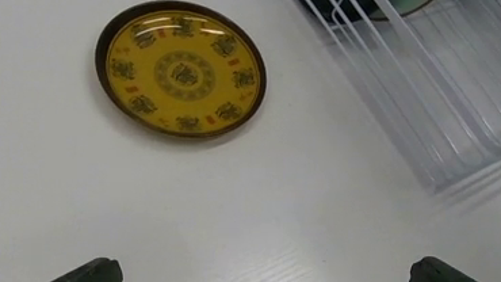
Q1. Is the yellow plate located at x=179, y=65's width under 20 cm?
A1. yes

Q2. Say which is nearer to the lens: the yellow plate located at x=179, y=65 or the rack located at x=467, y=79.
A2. yellow plate

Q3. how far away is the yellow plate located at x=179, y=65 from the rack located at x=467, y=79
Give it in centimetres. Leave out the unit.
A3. 32.9

